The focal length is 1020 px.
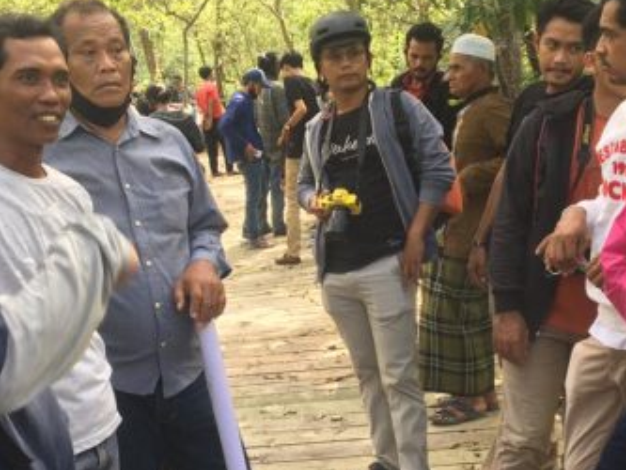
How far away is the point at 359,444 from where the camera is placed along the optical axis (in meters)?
5.68

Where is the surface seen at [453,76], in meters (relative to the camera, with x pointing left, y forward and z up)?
(-0.75, 5.49, 0.84)

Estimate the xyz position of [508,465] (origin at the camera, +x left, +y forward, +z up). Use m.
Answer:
(-0.73, 3.74, -0.86)

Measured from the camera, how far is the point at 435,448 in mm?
5562

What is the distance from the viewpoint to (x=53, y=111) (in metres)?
2.74

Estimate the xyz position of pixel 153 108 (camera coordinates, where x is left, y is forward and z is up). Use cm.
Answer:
(198, 1274, 157)

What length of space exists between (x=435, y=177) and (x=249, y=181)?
8314 mm

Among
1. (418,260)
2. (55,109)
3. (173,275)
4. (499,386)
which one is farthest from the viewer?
(499,386)

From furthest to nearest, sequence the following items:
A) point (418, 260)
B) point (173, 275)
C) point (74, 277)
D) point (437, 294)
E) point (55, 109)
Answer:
1. point (437, 294)
2. point (418, 260)
3. point (173, 275)
4. point (55, 109)
5. point (74, 277)

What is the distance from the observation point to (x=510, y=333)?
3732 mm

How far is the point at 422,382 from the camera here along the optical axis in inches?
217

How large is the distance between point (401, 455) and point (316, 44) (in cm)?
192

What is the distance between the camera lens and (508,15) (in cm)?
533

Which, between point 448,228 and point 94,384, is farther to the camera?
point 448,228

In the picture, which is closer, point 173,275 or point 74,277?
point 74,277

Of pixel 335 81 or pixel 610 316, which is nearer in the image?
pixel 610 316

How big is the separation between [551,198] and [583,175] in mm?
141

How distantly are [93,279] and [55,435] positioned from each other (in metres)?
0.46

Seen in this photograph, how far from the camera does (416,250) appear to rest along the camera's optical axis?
452 cm

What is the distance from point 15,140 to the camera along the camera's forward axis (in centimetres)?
273

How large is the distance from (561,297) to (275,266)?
797 centimetres

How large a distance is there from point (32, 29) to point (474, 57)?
3104mm

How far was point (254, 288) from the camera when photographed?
10469 mm
